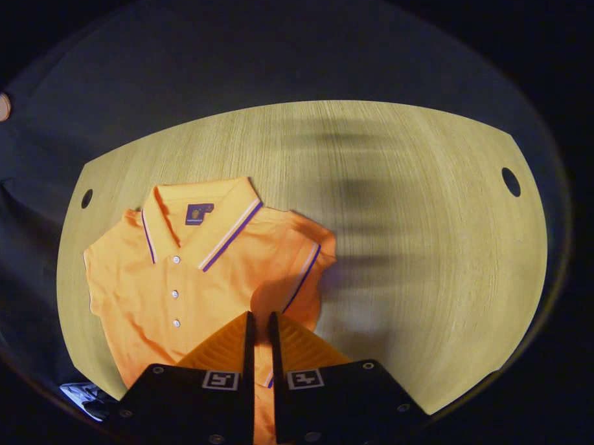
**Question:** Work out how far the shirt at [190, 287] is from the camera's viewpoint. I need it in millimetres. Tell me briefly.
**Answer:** Maybe 196 millimetres.

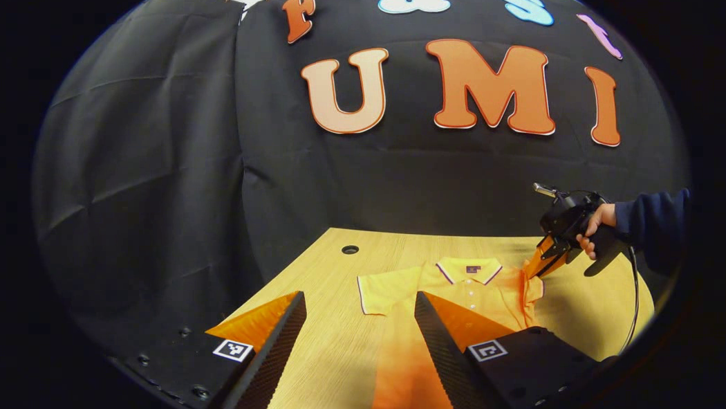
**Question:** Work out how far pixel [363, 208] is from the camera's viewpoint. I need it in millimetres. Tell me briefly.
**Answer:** Maybe 804 millimetres.

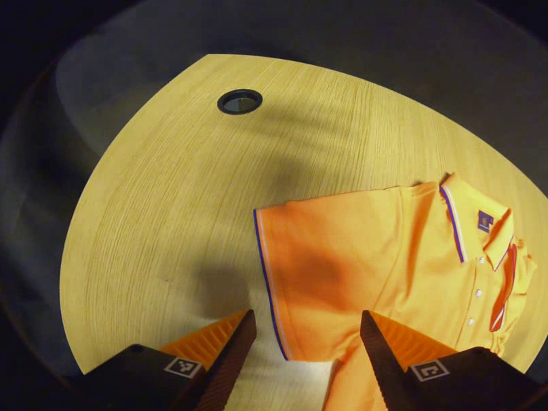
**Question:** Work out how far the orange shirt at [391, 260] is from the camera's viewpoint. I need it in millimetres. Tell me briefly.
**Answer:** Maybe 174 millimetres.

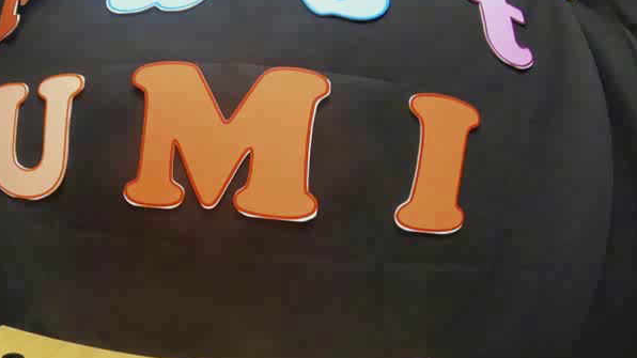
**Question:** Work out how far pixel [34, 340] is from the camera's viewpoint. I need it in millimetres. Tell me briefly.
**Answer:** Maybe 485 millimetres.

